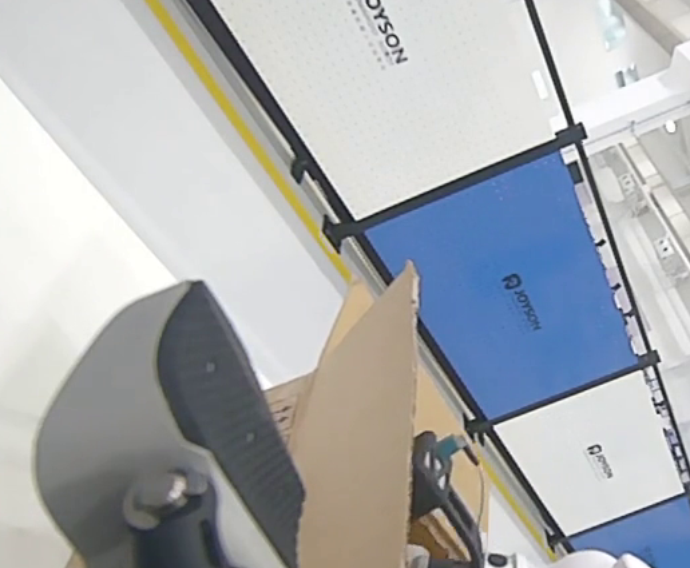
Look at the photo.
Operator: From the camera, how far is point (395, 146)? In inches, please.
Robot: 109.5
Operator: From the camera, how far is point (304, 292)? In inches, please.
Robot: 103.0
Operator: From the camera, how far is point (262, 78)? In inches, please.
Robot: 104.1
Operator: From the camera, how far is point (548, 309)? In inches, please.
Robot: 129.8
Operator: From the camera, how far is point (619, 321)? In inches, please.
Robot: 130.0
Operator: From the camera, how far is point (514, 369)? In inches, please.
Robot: 141.9
